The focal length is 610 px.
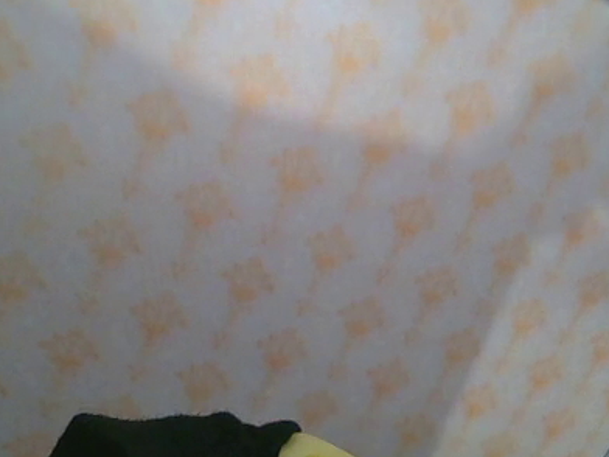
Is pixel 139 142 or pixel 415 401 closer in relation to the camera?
pixel 139 142

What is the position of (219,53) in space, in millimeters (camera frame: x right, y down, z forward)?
(-75, -153, 537)

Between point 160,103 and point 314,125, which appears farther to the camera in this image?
point 314,125

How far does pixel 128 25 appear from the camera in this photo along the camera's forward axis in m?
0.504

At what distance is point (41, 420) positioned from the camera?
592mm

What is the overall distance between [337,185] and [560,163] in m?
0.261

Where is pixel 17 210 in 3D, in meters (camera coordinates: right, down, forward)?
(-0.253, -0.016, 0.521)

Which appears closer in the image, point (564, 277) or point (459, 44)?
point (459, 44)

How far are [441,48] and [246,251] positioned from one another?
27.3cm

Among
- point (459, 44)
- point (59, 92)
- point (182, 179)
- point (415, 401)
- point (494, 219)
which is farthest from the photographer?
point (415, 401)

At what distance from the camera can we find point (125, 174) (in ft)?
1.784

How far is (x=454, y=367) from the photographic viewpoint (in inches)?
29.47

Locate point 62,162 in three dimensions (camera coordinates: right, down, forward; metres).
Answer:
(-0.212, -0.058, 0.522)

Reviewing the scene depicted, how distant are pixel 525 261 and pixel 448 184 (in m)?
0.153

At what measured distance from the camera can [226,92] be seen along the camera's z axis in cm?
55.0

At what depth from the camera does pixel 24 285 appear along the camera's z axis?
54.4 centimetres

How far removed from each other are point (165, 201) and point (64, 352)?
0.591 ft

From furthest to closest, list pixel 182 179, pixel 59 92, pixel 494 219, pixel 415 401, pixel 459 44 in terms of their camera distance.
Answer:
pixel 415 401 → pixel 494 219 → pixel 459 44 → pixel 182 179 → pixel 59 92

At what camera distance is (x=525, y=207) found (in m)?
0.701

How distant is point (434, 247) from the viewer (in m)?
0.681

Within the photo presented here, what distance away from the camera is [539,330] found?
77.0 centimetres

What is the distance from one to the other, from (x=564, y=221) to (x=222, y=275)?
401 mm

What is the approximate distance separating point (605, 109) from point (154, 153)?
48.5 cm
